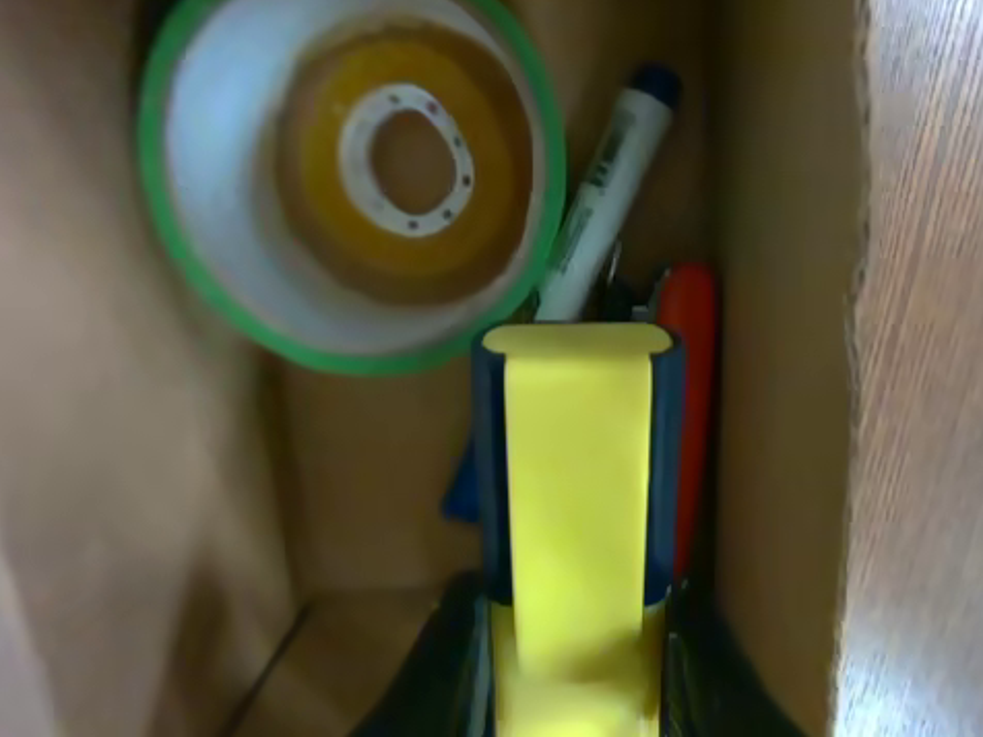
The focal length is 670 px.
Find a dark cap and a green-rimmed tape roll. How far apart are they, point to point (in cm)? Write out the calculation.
Dark cap: at (655, 83), depth ≈ 17.2 cm
Green-rimmed tape roll: at (232, 180), depth ≈ 15.6 cm
Offset in the image plane ≈ 10.5 cm
Depth offset = 17.2 - 15.6 = 1.6 cm
Distance = √(offset in the image plane² + depth offset²) = √(10.5² + 1.6²) = 10.6 cm
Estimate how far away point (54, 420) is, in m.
0.121
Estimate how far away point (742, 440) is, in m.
0.167
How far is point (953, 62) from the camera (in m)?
0.182
